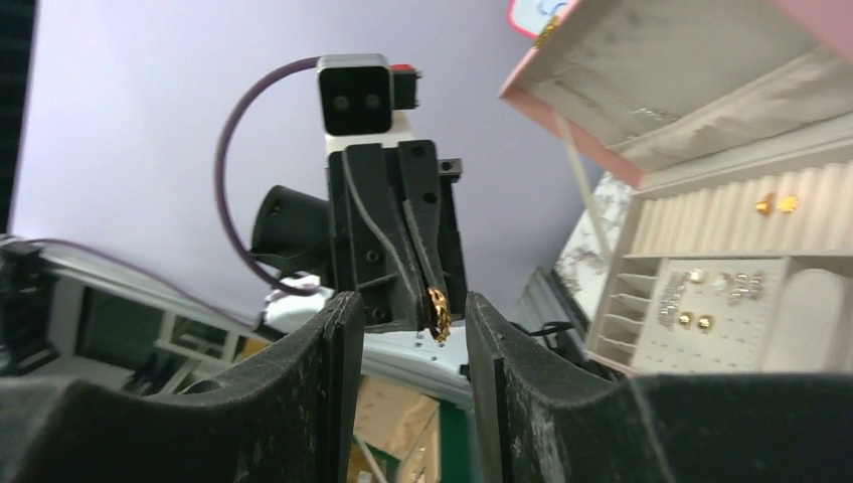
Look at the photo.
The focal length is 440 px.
The gripper needs to line up with the box lid near (679, 79); what side-to-side move does that take?
Right 179 mm.
What is the depth value of the box lid near (679, 79)?
About 299 mm.
